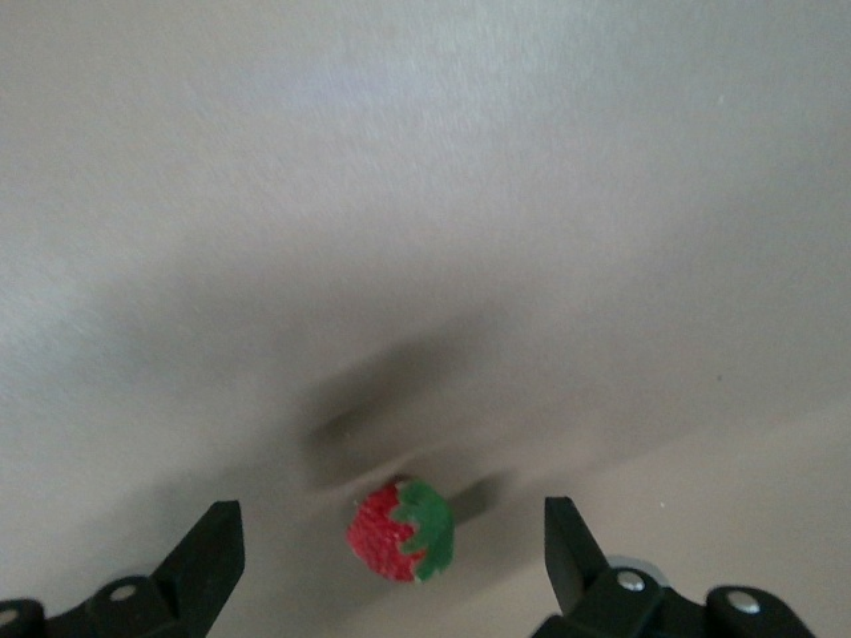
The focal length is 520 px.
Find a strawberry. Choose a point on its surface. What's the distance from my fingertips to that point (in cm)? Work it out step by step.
Where the fingertips would meet: at (395, 508), depth ~ 16.4 cm
Strawberry: at (400, 532), depth ~ 16.5 cm
Ahead = object depth - fingertip depth = 16.5 - 16.4 = 0.1 cm
Right of the fingertips ~ 0.2 cm
Down from the fingertips ~ 0.8 cm
Total distance = sqrt(ahead**2 + right**2 + down**2) = sqrt(0.1**2 + 0.2**2 + 0.8**2) = 0.8 cm
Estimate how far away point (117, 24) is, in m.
0.141
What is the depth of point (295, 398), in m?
0.173
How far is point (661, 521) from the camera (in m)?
0.197
